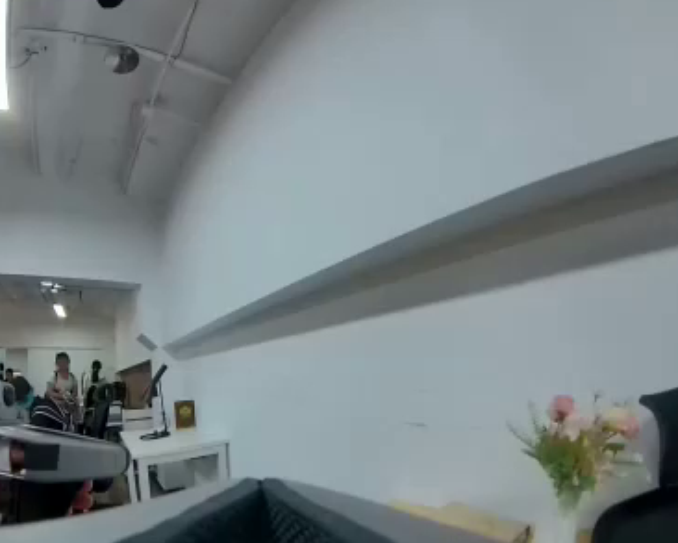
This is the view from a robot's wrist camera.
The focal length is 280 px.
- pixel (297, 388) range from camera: 1.13 m
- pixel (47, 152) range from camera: 1.74 m
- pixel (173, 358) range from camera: 2.21 m
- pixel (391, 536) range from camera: 0.06 m
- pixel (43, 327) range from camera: 2.71 m
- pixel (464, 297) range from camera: 0.78 m
